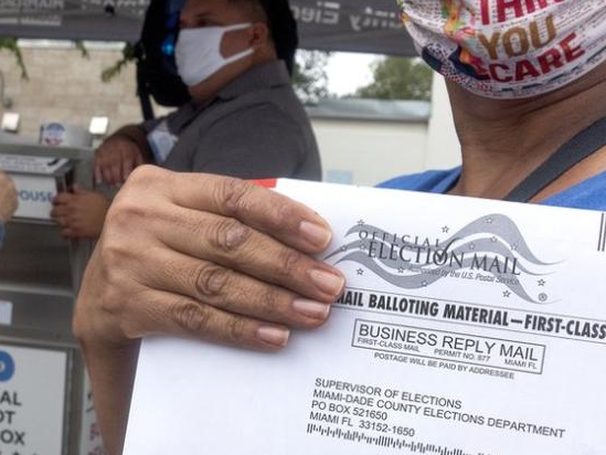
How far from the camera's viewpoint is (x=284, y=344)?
2.48ft

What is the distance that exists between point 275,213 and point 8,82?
17973 mm

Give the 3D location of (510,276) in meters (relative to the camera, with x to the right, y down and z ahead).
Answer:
(0.18, 0.04, 0.72)

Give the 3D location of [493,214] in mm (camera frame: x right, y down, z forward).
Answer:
(168, -11, 722)

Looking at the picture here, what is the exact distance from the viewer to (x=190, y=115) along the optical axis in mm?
2680

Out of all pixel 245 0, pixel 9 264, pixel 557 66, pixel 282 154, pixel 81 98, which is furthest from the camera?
pixel 81 98

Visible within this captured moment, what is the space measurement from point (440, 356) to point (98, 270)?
39 cm

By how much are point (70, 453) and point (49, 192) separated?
41.6 inches

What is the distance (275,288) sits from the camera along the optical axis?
29.7 inches

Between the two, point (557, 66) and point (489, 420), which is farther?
point (557, 66)

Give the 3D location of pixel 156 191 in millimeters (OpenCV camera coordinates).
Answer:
(-151, -37, 819)

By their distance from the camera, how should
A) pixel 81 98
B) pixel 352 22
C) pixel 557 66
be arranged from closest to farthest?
pixel 557 66 < pixel 352 22 < pixel 81 98

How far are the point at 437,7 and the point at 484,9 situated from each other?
0.22 feet

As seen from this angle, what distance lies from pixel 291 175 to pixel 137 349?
51.9 inches

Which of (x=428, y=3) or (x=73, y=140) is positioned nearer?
(x=428, y=3)

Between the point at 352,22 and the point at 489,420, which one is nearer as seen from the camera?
the point at 489,420

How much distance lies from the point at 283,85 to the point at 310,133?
20 centimetres

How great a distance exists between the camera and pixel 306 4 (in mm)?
5286

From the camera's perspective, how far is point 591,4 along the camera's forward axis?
84 centimetres

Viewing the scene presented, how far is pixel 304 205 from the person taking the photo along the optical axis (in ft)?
2.47

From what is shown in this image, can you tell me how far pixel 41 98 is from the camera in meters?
16.9

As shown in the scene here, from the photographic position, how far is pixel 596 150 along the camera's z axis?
836 mm

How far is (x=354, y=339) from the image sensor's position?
2.48 ft
